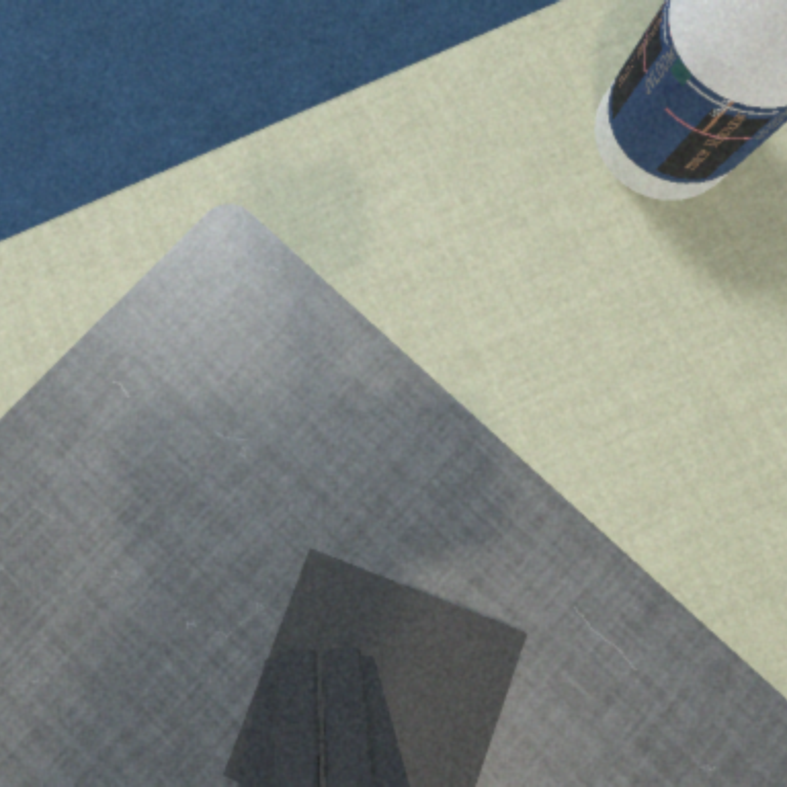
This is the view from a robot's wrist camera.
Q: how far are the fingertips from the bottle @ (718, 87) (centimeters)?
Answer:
The bottle @ (718, 87) is 20.6 cm away.
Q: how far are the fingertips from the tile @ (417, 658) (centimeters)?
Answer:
The tile @ (417, 658) is 16.5 cm away.
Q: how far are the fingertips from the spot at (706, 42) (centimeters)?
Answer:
The spot at (706, 42) is 20.4 cm away.
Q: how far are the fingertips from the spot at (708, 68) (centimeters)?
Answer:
The spot at (708, 68) is 20.5 cm away.
